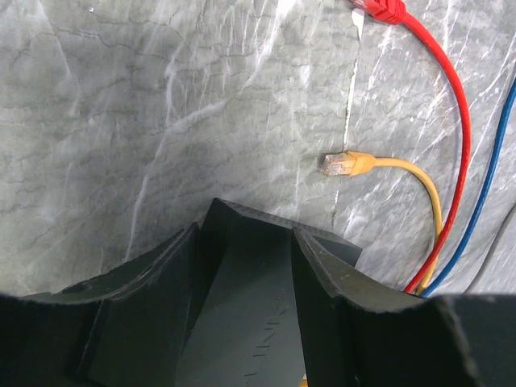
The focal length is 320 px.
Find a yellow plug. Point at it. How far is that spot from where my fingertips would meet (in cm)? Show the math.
Where the fingertips would meet: at (244, 233), depth ≈ 14.9 cm
Yellow plug: at (348, 163), depth ≈ 18.6 cm
Ahead = object depth - fingertip depth = 18.6 - 14.9 = 3.7 cm
Right of the fingertips ≈ 6.0 cm
Down from the fingertips ≈ -3.7 cm
Straight-line distance = √(ahead² + right² + down²) = √(3.7² + 6.0² + (-3.7)²) = 8.0 cm
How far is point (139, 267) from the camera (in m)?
0.093
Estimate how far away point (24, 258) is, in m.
0.116
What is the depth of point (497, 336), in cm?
3.1
